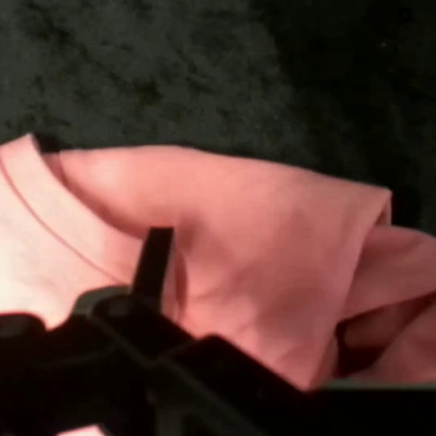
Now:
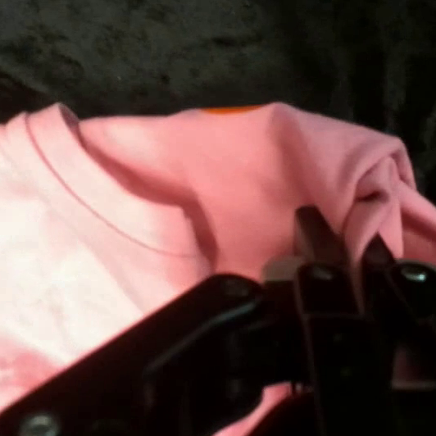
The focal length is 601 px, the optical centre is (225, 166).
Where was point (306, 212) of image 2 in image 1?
moved
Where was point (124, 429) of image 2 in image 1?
on the gripper
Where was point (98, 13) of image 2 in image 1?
[108, 104]
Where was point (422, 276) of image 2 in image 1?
on the gripper
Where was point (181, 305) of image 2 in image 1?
on the gripper
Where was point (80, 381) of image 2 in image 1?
on the gripper
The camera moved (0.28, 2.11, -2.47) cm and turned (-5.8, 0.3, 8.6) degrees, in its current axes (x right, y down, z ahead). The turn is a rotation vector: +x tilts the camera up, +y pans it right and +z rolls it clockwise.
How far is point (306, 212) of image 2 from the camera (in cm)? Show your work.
Match in image 1: it moved, so can't triangulate
Depth by eye ≈ 16.2 cm
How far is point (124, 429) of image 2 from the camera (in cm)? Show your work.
Match in image 1: it moves with the camera, so can't triangulate
Depth by eye ≈ 8.6 cm
